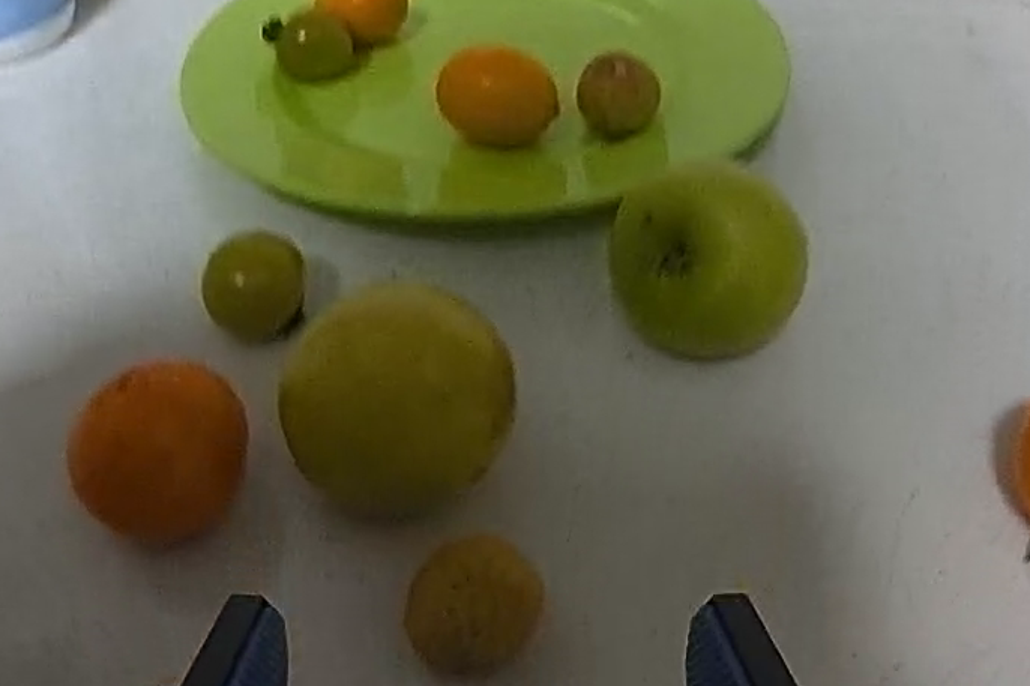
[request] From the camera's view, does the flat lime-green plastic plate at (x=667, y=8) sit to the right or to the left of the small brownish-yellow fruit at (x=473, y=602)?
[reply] Right.
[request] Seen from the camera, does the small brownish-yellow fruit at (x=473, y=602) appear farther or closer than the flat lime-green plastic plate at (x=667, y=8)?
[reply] Closer.
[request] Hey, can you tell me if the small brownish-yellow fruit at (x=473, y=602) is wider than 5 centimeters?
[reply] No.
